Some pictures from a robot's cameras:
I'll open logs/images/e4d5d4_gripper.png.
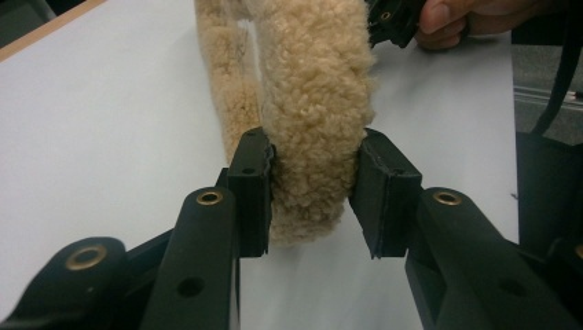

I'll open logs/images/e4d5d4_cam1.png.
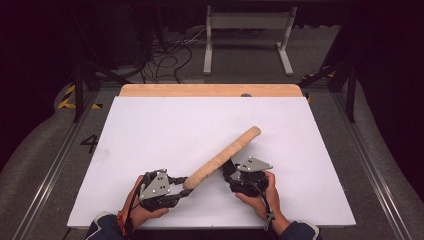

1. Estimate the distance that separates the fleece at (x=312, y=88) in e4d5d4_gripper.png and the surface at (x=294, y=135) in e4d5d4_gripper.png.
1.5 cm
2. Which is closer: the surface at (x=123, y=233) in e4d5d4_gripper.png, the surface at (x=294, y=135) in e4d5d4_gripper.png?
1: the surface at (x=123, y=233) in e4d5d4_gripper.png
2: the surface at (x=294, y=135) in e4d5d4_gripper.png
2
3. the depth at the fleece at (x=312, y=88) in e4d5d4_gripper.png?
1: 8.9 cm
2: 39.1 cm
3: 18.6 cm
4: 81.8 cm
1
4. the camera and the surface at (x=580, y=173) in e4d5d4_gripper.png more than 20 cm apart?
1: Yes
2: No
1
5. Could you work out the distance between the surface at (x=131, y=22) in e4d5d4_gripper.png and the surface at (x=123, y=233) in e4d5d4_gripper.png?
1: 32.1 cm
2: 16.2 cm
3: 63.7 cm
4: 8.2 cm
1
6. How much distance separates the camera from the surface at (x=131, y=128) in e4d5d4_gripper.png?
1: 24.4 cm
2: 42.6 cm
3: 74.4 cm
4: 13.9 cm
1
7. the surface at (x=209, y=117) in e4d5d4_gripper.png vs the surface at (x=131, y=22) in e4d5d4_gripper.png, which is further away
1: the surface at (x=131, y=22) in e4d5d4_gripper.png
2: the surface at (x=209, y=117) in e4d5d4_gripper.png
1
